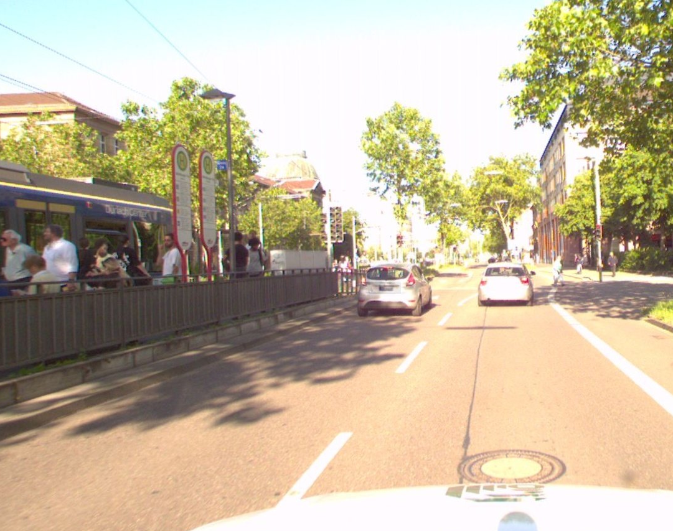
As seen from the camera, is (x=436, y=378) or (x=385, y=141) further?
(x=385, y=141)

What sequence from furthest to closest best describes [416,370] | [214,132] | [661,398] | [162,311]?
[214,132], [162,311], [416,370], [661,398]

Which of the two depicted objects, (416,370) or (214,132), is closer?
(416,370)

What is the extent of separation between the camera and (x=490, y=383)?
7194 millimetres

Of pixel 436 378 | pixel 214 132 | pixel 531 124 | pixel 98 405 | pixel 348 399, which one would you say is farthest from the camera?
pixel 214 132

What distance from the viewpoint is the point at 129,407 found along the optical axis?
7.10m

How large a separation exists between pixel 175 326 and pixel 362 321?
231 inches

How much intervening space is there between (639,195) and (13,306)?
36.6 m

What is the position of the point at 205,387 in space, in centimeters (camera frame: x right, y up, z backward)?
(-149, -148, -809)

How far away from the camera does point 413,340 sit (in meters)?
11.5

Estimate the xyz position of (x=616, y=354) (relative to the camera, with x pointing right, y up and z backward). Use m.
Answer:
(4.34, -1.38, -8.68)

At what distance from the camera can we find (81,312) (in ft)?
27.3

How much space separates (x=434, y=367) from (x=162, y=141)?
29896 mm

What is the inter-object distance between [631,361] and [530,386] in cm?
224

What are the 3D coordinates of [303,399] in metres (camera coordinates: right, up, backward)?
(-0.29, -1.46, -6.98)

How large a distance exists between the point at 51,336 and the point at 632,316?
1239cm

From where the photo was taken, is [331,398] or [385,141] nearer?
[331,398]

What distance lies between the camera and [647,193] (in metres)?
35.1

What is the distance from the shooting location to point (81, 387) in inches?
305

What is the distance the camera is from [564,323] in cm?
1345

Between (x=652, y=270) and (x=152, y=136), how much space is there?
3041 centimetres

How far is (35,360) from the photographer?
24.6ft

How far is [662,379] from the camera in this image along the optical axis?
665 centimetres
